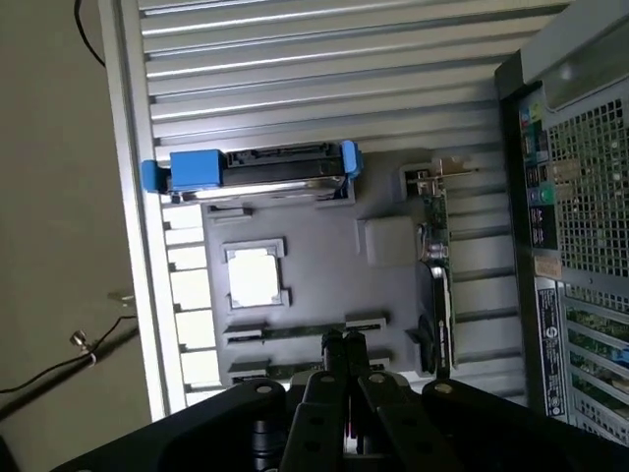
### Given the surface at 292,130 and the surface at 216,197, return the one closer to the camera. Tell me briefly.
Going with the surface at 216,197.

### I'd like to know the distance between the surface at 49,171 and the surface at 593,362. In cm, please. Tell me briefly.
144.8 centimetres

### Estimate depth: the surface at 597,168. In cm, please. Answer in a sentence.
I'd say 25.4 centimetres.

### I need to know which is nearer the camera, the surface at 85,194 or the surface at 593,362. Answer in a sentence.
The surface at 593,362 is nearer the lens.

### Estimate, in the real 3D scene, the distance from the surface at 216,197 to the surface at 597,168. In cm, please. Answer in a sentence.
I get 24.6 centimetres.

